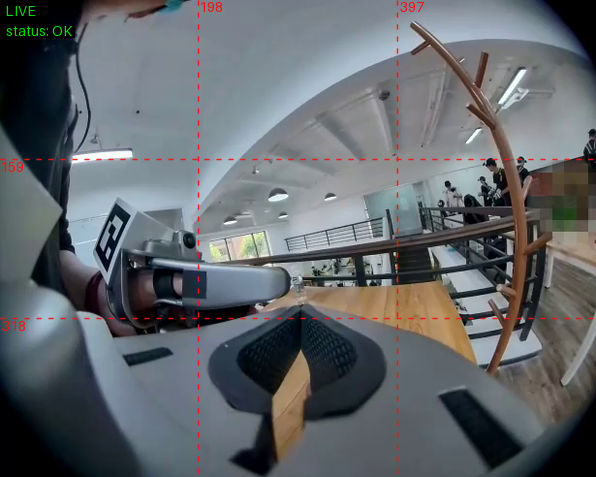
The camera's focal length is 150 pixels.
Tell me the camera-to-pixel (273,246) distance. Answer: 24.3 feet
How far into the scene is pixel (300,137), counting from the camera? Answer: 10.6 feet
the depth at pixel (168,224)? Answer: 9.5 feet
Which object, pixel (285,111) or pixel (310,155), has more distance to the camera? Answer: pixel (310,155)
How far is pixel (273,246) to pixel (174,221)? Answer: 15.8 feet
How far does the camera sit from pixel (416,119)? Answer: 8.4 feet
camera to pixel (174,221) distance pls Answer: 9.9 feet
